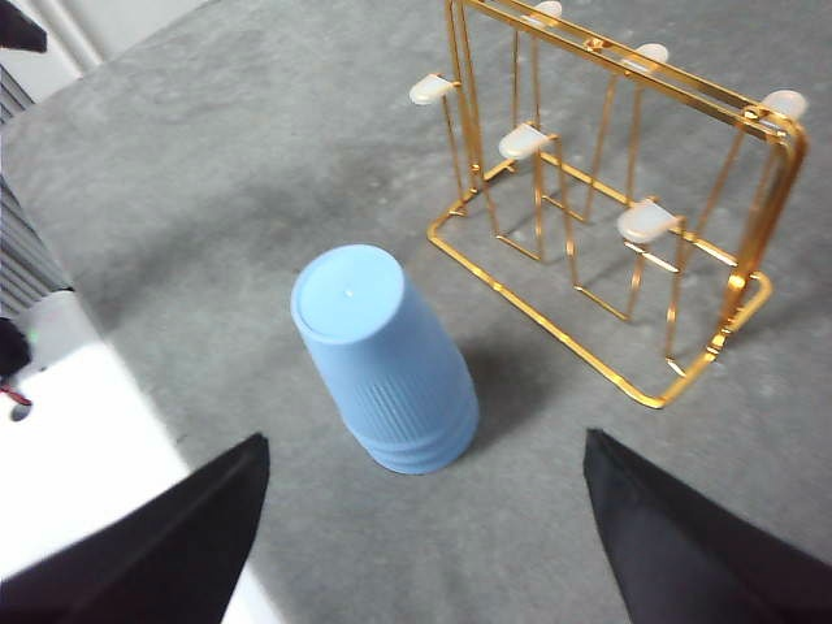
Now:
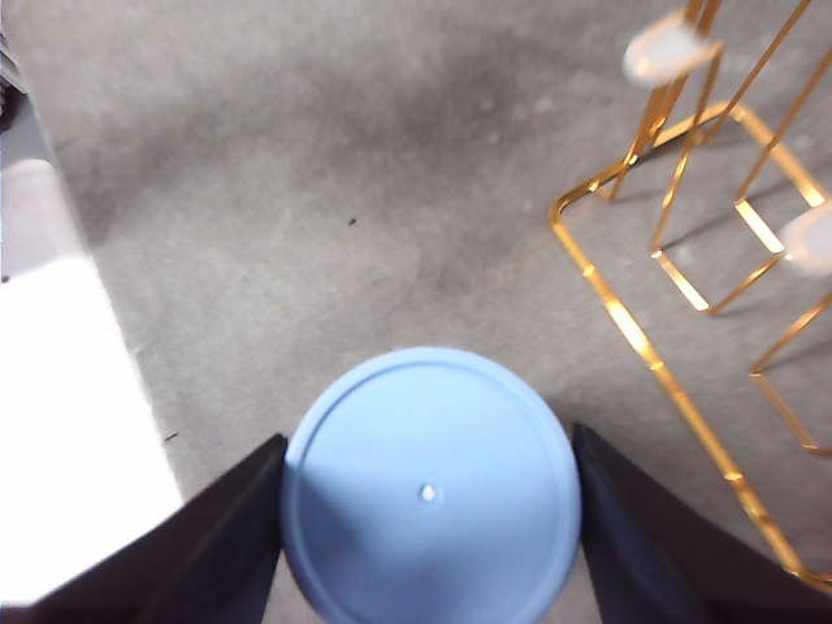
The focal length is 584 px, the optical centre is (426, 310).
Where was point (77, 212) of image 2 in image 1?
[94, 314]
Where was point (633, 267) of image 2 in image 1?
[489, 250]
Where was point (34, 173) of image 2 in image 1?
[59, 298]
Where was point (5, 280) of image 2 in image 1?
[43, 370]
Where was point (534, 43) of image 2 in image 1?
[399, 144]
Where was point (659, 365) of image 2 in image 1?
[519, 301]
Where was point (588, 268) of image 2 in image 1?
[460, 257]
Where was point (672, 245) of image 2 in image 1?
[510, 232]
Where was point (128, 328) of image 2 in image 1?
[140, 377]
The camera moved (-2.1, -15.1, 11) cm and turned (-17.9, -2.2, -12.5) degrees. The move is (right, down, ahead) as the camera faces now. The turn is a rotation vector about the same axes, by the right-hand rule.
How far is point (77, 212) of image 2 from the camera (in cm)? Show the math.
Match in image 1: (94, 314)
Lens distortion: small
Without the rotation = (94, 314) rotated by (17.9, 2.2, 12.5) degrees = (130, 54)
Disparity in y = 54 - 212 = -158 px
Pixels from centre = 54 - 310 = -256 px
Depth = (focal length * move down - pixels from centre * move ahead) / disparity = (584 * (-15.1) - (-256) * 11) / (-158) = (-8818.4 - (-2816)) / (-158) = -6002.4 / (-158) = 38.0 cm
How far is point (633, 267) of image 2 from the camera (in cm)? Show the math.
Match in image 1: (489, 250)
Lens distortion: small
Without the rotation = (489, 250) rotated by (17.9, 2.2, 12.5) degrees = (552, 73)
Disparity in y = 73 - 267 = -194 px
Pixels from centre = 73 - 310 = -237 px
Depth = (focal length * move down - pixels from centre * move ahead) / disparity = (584 * (-15.1) - (-237) * 11) / (-194) = (-8818.4 - (-2607)) / (-194) = -6211.4 / (-194) = 32.0 cm
